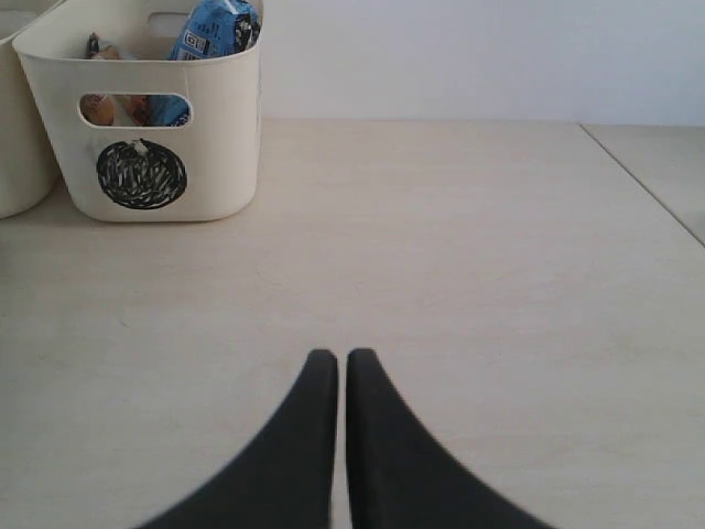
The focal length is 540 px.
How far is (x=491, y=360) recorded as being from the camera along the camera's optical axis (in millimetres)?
362

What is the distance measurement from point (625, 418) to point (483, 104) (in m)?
0.437

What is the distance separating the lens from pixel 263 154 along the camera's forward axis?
1.932 ft

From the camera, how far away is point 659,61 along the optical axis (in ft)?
2.125

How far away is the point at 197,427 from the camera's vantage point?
31.2 centimetres

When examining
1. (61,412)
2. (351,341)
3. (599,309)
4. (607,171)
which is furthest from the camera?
(607,171)

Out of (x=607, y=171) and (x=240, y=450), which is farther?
(x=607, y=171)

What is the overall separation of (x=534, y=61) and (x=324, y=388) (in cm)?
63.2

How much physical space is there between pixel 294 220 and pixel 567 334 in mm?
243

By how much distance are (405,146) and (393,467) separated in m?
0.569

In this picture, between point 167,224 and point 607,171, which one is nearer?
point 167,224

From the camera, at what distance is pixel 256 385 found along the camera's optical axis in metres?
0.337

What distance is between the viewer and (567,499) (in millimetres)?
286

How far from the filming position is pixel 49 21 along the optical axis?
0.456 m

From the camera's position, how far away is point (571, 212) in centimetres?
52.0

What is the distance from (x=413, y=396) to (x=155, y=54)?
47.0 cm

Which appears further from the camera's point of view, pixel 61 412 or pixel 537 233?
pixel 537 233

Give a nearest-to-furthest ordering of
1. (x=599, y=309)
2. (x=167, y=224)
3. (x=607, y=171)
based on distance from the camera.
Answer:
(x=599, y=309) < (x=167, y=224) < (x=607, y=171)

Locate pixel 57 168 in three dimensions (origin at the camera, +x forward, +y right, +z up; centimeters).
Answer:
(49.7, -26.6, 6.7)

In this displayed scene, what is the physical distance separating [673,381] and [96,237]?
442 mm

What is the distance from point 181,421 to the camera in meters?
0.314

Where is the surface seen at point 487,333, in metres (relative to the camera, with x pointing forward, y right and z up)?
(0.382, 0.096, -0.064)

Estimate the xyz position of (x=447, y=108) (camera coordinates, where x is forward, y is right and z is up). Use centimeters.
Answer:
(67.0, 12.0, 16.4)
